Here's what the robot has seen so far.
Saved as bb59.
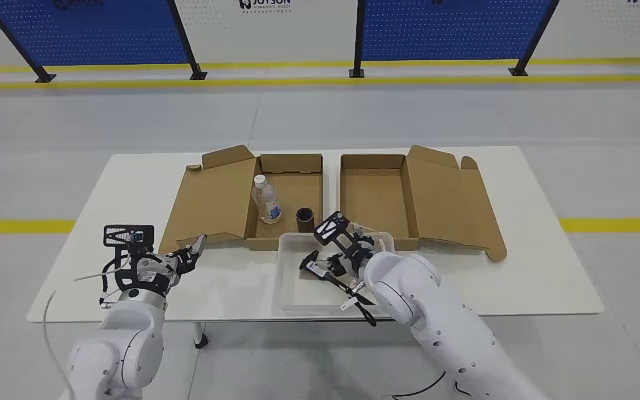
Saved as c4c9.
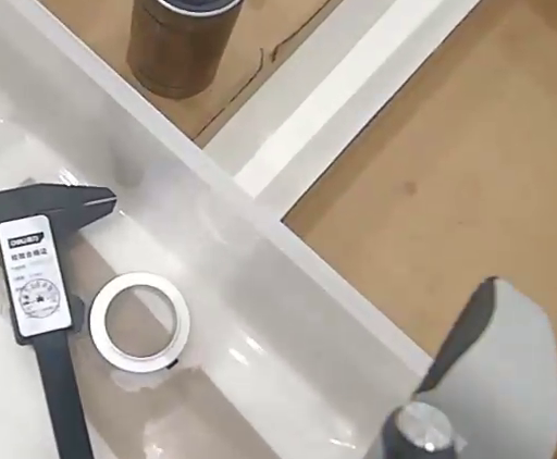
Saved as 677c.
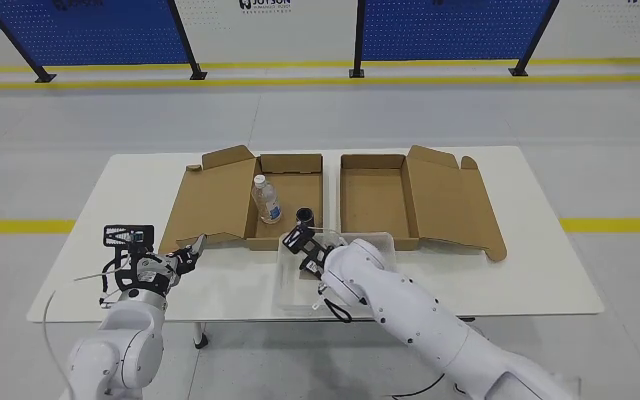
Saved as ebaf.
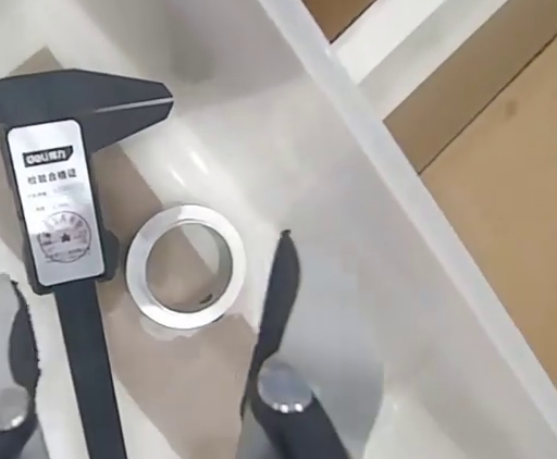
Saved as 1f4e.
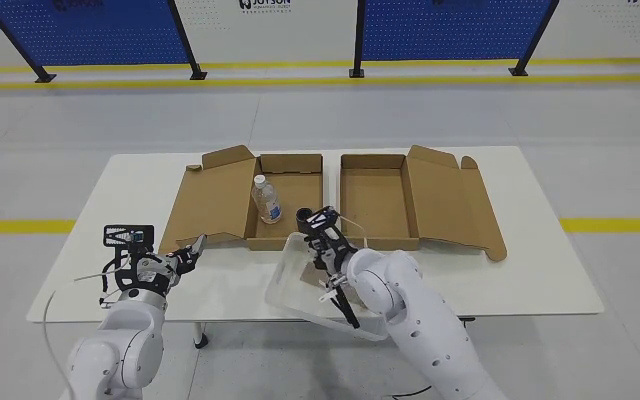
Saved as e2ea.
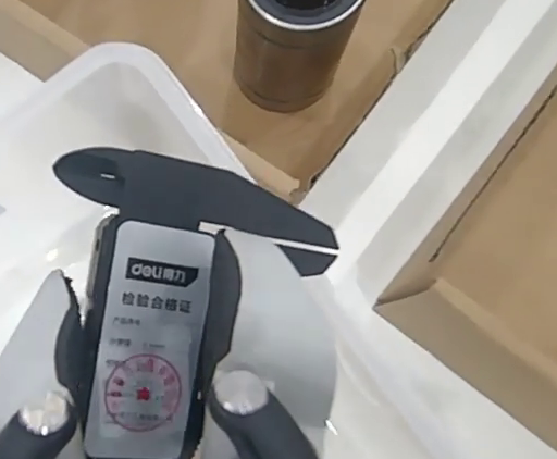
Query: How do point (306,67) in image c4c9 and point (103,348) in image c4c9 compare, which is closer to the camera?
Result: point (103,348) in image c4c9
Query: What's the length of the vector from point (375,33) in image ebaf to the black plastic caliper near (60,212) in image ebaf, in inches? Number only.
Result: 6.1
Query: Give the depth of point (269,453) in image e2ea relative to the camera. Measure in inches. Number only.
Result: 3.0
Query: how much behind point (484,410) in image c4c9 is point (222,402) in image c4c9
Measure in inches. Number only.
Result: 6.7
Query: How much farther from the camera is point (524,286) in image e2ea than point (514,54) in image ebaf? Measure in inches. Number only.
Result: 2.7
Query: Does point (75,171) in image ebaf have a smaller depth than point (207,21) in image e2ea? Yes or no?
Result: yes
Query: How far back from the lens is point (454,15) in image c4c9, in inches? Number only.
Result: 14.8
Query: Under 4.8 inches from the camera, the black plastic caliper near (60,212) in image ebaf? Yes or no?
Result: no
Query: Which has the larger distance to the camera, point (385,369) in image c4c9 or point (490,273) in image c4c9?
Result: point (490,273) in image c4c9
